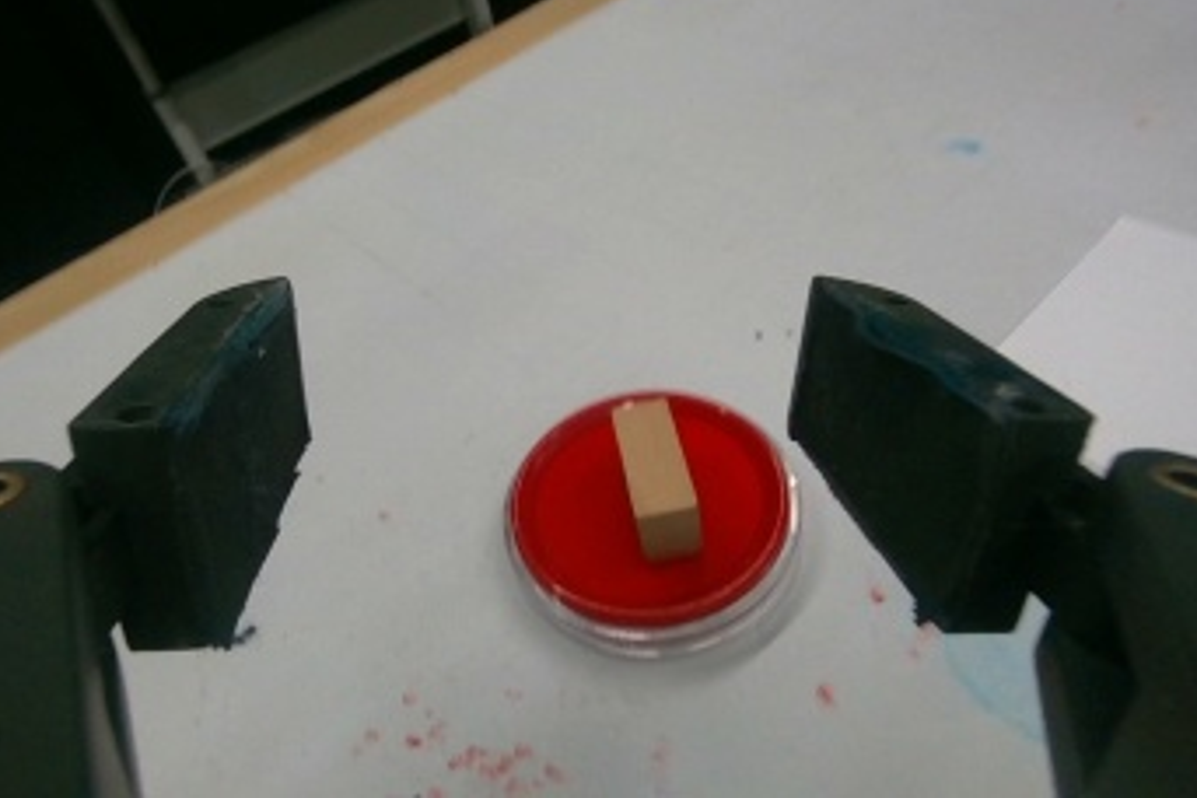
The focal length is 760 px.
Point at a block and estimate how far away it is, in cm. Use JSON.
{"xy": [652, 481], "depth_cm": 18.3}
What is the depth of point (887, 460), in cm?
9.1
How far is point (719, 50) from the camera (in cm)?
40.9
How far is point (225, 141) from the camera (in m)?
1.649
